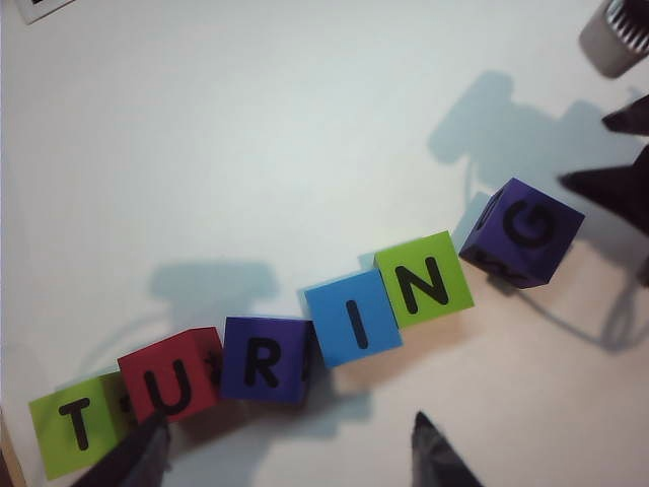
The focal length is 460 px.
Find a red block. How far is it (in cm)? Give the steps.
Location: (169, 375)
Opposite edges: (164, 340), (190, 414)
Size in the image = sqrt((190 - 164)^2 + (414 - 340)^2) = 78 px
Actual size ≈ 4.5 cm
Distance from the camera = focal length * actual size / size in the image = 460 * 4.5 / 78 = 26.5 cm
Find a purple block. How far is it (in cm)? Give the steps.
Location: (519, 240)
Opposite edges: (499, 276), (544, 194)
Size in the image = sqrt((544 - 499)^2 + (276 - 194)^2) = 94 px
Actual size ≈ 6.1 cm
Distance from the camera = focal length * actual size / size in the image = 460 * 6.1 / 94 = 29.9 cm
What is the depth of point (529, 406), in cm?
31.8
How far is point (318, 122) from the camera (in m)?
0.36
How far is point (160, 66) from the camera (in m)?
0.38
